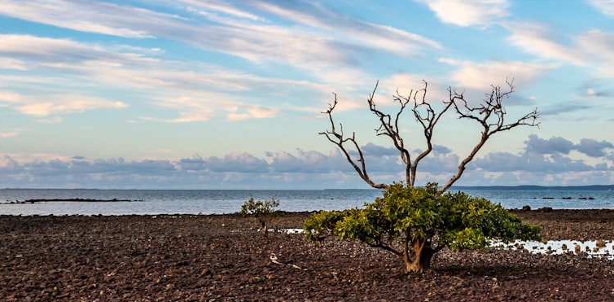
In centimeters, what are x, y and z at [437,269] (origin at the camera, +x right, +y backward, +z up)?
(378, -2062, -343)

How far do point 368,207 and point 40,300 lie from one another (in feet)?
28.6

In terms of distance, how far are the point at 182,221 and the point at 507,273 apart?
39403mm

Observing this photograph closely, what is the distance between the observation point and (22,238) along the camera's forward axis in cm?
3260

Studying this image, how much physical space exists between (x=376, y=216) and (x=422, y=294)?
3144mm

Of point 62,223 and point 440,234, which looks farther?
point 62,223

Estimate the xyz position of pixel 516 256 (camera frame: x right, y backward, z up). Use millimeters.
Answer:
(7240, -24725, -3664)

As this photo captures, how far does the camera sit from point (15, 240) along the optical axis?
1227 inches

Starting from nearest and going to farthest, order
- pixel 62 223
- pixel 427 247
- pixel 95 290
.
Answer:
pixel 95 290, pixel 427 247, pixel 62 223

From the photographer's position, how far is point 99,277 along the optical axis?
18.8 m

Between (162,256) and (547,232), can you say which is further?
(547,232)

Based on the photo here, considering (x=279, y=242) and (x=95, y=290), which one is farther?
(x=279, y=242)

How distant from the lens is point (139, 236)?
119 feet

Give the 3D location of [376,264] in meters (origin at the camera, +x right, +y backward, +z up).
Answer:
(2.18, -22.29, -3.57)

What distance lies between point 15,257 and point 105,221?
33.4m

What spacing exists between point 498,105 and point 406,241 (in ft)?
19.4

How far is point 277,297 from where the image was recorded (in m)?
16.2

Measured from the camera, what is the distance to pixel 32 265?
21.3 metres

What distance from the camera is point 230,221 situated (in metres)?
54.0

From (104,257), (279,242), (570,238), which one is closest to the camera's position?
(104,257)

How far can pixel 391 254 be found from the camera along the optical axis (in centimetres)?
2537

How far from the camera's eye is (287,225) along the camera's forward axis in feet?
155

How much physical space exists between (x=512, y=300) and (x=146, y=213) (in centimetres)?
6305
